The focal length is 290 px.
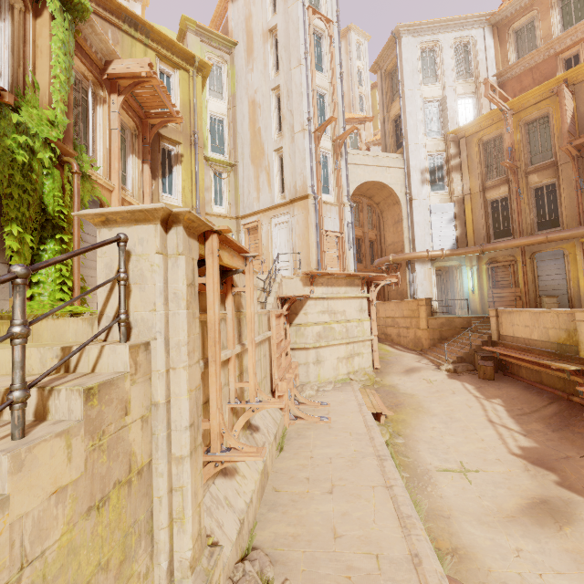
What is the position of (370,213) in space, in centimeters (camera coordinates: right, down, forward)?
(850, -850, 3181)

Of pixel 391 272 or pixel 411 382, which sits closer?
pixel 411 382

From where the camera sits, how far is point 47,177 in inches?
290

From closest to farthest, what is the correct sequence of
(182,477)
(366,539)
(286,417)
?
(182,477) < (366,539) < (286,417)

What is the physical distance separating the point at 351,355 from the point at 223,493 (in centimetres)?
1070

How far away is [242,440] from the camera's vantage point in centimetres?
577

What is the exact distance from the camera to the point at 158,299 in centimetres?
279

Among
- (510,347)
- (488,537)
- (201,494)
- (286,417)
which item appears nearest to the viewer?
(201,494)

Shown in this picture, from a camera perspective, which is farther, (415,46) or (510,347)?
(415,46)

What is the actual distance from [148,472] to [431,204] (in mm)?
21460

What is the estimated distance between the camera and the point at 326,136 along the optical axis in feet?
58.5

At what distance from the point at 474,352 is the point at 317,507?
11669 mm

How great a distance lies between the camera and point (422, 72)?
2075cm

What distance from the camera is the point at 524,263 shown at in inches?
658

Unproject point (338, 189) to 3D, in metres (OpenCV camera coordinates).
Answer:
(2.82, -6.15, 17.50)

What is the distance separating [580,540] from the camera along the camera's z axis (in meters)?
5.60

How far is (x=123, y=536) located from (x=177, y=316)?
5.85 ft

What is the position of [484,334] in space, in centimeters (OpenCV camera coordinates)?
(960, 211, 1453)

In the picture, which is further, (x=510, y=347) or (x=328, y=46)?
(x=328, y=46)

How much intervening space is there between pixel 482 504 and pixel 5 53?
15.4 meters

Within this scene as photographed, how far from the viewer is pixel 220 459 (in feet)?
10.7

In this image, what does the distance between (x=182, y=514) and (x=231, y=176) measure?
1978cm

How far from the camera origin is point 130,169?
12.2m
